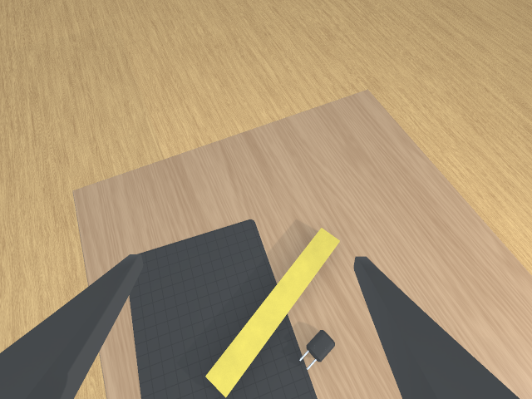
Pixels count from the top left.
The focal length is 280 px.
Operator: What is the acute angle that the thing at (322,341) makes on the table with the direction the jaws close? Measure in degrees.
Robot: 43
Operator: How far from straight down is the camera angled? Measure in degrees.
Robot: 28
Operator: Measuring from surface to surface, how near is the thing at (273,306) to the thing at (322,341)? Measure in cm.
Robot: 4
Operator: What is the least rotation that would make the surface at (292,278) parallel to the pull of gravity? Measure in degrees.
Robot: 90
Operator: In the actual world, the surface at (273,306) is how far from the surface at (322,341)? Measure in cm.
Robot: 7
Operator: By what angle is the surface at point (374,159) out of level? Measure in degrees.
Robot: 0
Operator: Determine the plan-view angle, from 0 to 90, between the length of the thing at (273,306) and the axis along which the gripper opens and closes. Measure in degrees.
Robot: 51
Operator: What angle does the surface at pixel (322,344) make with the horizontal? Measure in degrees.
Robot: 0
